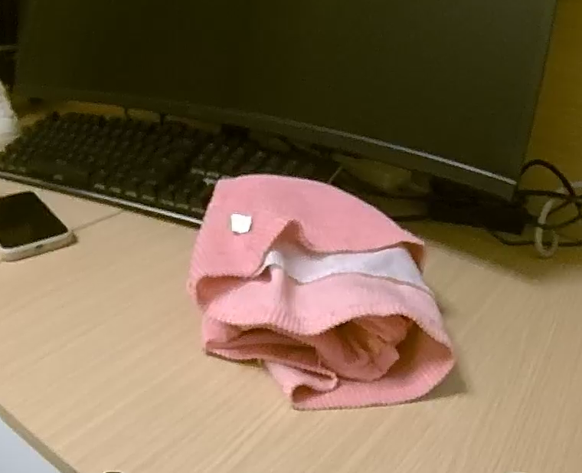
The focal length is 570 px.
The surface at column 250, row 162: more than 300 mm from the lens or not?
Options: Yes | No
Yes
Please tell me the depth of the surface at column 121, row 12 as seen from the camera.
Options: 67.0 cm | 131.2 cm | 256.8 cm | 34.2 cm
67.0 cm
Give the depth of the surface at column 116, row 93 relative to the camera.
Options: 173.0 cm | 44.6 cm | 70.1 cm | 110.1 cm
70.1 cm
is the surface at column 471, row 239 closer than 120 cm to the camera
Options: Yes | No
Yes
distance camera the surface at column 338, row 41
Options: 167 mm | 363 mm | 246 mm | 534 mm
534 mm
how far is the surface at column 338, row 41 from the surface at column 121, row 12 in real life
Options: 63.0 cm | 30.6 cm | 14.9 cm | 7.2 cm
30.6 cm
